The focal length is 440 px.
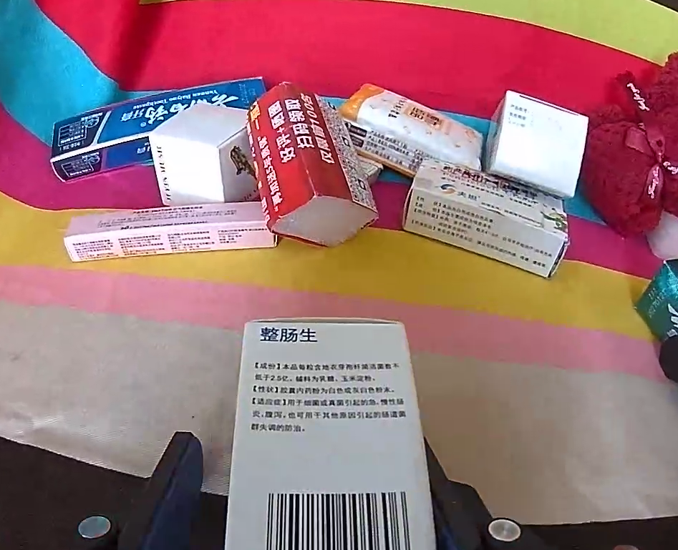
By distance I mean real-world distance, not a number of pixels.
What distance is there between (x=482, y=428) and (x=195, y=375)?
0.099 metres

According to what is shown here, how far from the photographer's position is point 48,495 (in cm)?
10.4

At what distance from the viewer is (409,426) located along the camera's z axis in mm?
94

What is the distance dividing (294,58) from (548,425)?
246 millimetres

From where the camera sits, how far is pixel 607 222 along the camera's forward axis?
0.771 feet

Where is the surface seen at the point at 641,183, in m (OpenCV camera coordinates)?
(0.179, -0.059, 0.212)

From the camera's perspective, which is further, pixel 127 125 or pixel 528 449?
pixel 127 125

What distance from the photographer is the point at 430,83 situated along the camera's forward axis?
0.841ft

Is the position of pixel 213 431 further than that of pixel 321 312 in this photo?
No

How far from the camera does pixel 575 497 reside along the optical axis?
0.384 feet

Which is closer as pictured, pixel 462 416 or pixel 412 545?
pixel 412 545

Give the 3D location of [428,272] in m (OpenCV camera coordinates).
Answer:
(0.038, -0.001, 0.186)

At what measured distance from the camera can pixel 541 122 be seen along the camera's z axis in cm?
18.6

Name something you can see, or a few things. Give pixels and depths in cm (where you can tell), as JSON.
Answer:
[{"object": "barcode", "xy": [339, 534], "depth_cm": 7.5}, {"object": "blue toothpaste box", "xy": [152, 124]}, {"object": "red QR-code box", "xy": [309, 165]}, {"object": "long pink box", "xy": [168, 240], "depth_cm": 17.9}, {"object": "striped cloth", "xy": [18, 350], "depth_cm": 14.0}]

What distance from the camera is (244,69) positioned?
0.260 meters

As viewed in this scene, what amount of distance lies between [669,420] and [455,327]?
0.104 meters

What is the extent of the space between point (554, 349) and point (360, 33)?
0.689 ft

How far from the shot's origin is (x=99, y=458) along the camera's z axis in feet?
0.380
